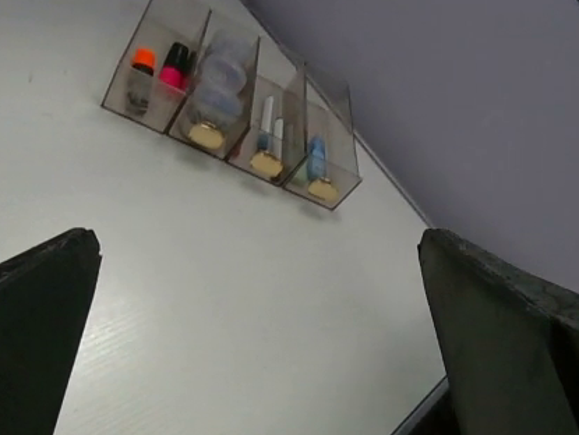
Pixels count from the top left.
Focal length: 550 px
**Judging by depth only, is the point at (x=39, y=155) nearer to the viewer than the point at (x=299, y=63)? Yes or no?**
yes

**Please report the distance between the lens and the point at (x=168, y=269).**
The point at (x=168, y=269) sits about 52 cm away.

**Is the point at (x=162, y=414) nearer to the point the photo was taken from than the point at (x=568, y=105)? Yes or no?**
yes

